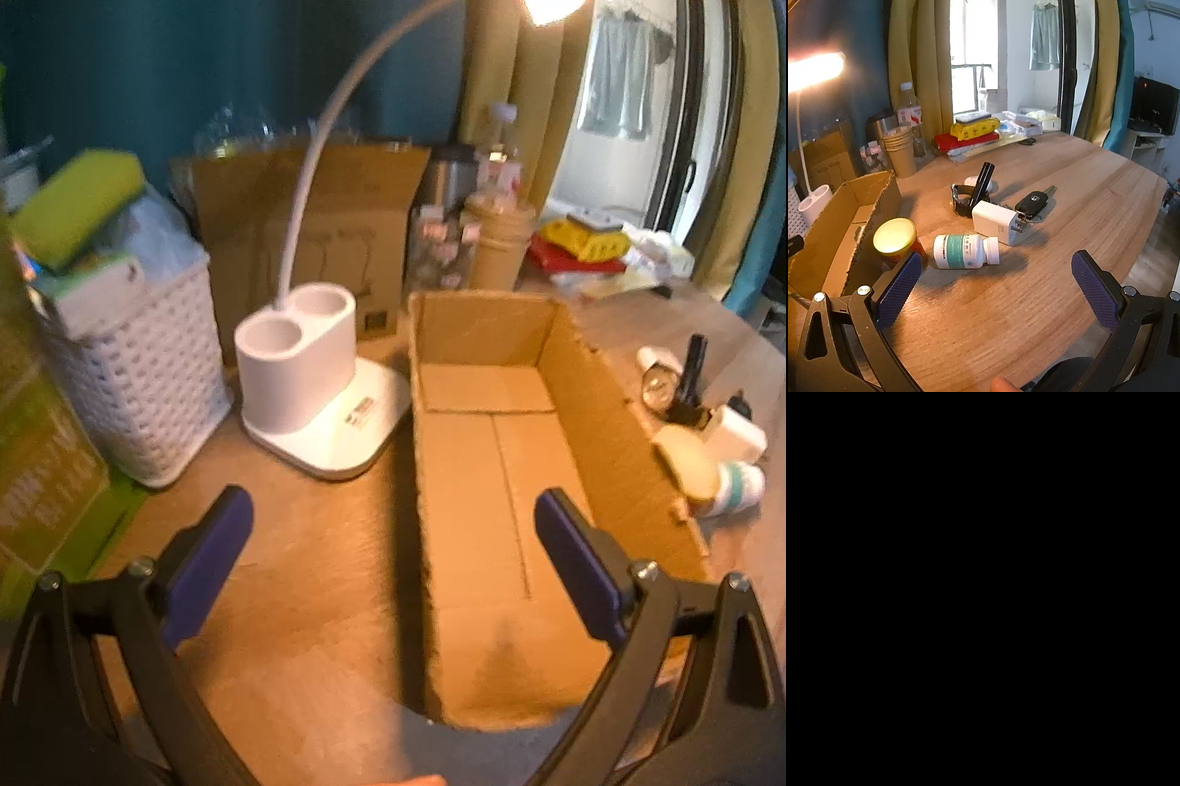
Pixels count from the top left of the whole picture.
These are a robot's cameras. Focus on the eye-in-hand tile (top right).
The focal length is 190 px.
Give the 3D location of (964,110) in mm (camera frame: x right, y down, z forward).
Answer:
(-268, -1102, 2234)

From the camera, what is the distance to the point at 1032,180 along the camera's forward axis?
37.6 cm

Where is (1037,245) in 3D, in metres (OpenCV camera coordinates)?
(0.073, 0.068, 0.245)

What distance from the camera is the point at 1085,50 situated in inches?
48.59

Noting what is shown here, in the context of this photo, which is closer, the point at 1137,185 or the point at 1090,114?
the point at 1137,185

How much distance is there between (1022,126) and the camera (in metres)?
0.569

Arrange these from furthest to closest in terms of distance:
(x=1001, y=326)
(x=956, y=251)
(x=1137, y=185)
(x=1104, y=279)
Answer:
(x=1137, y=185) > (x=956, y=251) > (x=1001, y=326) > (x=1104, y=279)

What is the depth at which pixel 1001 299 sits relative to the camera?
0.612 feet

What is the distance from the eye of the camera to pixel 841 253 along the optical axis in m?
0.241

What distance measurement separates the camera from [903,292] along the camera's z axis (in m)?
0.081

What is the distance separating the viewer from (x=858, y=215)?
31.7 centimetres

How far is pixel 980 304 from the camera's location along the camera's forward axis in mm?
183

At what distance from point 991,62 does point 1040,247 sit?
242.0 centimetres

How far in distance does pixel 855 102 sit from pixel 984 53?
7.198 feet

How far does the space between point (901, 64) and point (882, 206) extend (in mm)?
381

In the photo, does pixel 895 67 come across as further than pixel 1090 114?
No

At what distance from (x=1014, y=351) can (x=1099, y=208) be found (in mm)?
269
